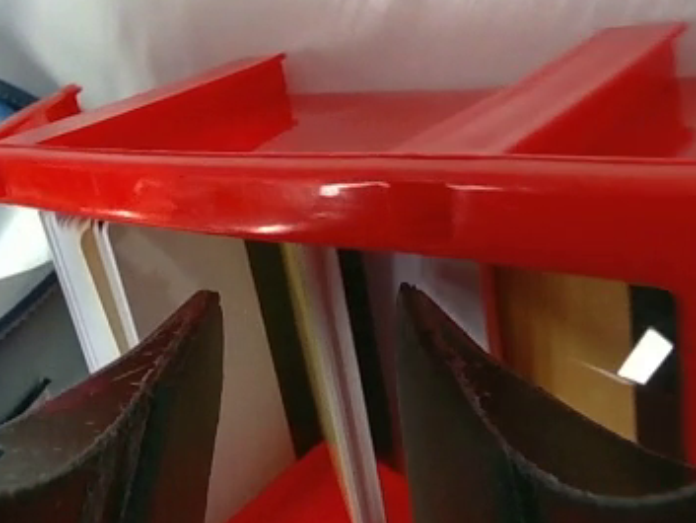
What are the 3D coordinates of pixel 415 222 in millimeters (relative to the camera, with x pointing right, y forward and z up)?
(8, 88, 5)

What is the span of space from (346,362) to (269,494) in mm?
58

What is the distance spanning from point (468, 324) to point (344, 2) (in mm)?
80

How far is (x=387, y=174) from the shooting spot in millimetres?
89

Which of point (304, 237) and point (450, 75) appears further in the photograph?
point (450, 75)

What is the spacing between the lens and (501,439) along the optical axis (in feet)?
0.267

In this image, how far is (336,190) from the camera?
9.3cm

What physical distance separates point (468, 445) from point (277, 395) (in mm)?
134

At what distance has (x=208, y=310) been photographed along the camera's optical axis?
130 mm

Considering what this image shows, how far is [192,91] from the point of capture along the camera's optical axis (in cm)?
16.7

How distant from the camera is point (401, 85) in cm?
17.0

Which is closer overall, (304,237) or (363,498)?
(304,237)

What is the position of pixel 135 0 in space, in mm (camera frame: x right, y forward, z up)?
(-59, 209, 73)

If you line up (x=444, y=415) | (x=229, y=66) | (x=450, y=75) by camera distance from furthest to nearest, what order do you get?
(x=229, y=66) > (x=450, y=75) > (x=444, y=415)

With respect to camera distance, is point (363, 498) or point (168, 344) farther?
point (363, 498)

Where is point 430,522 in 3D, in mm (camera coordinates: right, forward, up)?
(11, 105, -34)

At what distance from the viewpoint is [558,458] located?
7.6cm

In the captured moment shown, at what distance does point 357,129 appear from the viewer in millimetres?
150

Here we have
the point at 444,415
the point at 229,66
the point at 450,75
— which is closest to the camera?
the point at 444,415

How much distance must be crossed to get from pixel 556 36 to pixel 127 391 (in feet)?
0.332

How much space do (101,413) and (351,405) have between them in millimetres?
101

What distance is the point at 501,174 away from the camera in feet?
0.267

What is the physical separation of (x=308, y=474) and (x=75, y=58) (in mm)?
144
